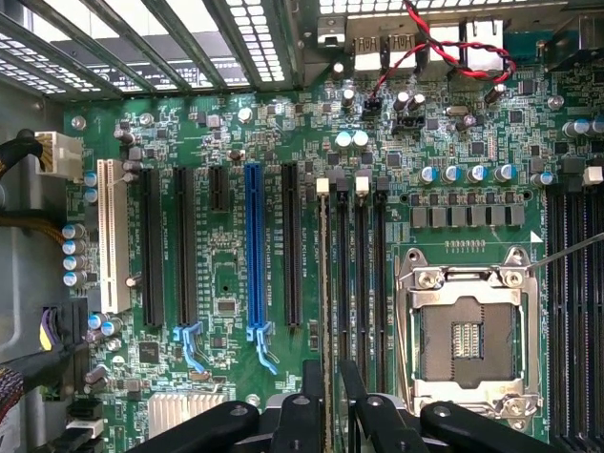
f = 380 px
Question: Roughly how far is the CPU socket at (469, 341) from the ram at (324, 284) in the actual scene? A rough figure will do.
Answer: approximately 90mm

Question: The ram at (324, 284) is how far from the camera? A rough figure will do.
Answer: approximately 194mm

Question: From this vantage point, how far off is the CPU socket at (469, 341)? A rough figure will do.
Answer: approximately 208mm

